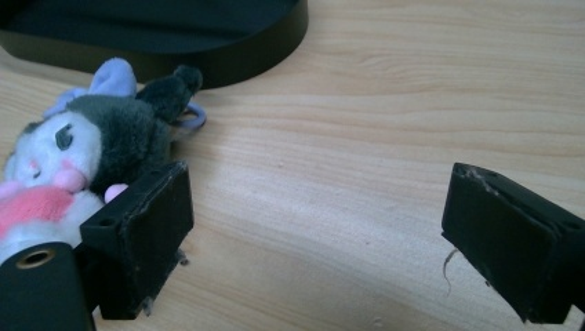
Operator: need distance the surface at (348, 134) to the surface at (385, 141)
I need it in centimetres. A rough figure will do. Digits only.
Robot: 2
Operator: Which is further off, the surface at (385, 141) or the surface at (315, 221)?
Robot: surface at (385, 141)
Operator: Could you tell me how far apart the surface at (106, 105) and the surface at (202, 152) really are (centimetres)? A rough figure will do. Digits only.
Robot: 6
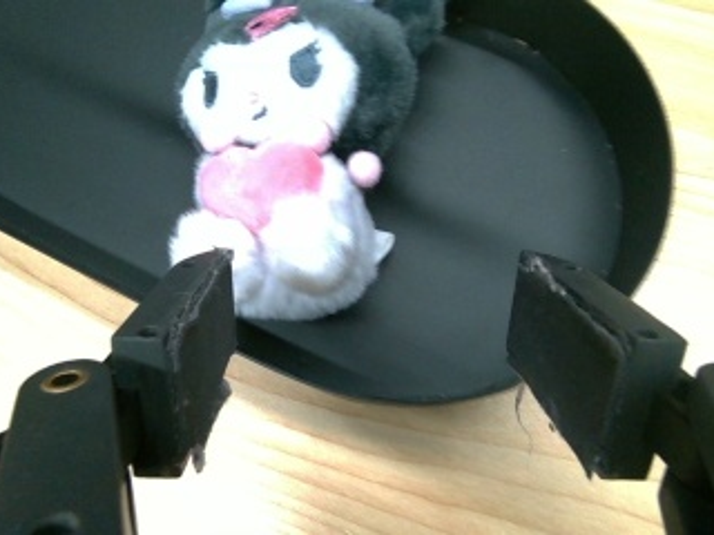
Operator: need distance the surface at (150, 232) to the surface at (703, 59)
I need it in centimetres. A rough figure will do. Digits only.
Robot: 21
Operator: Which is further off, the surface at (393, 493) or the surface at (703, 192)?
Robot: surface at (703, 192)
Operator: Could you tell me how far apart the surface at (641, 507) and the surface at (393, 493) really are (centimetres)? A rough figure will do. Digits only.
Robot: 7
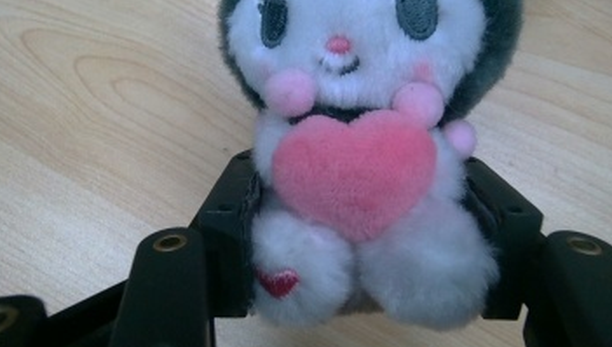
Operator: need distance the surface at (354, 117) to the surface at (428, 234)
I need it in centimetres. A rough figure will do. Digits only.
Robot: 3
Operator: Which is further off, the surface at (515, 72) or the surface at (455, 46)?
Robot: surface at (515, 72)
Operator: Could you tell me how far apart the surface at (515, 72) and the surface at (508, 51) really are (centimetres)? A rough figure will do. Digits only.
Robot: 11
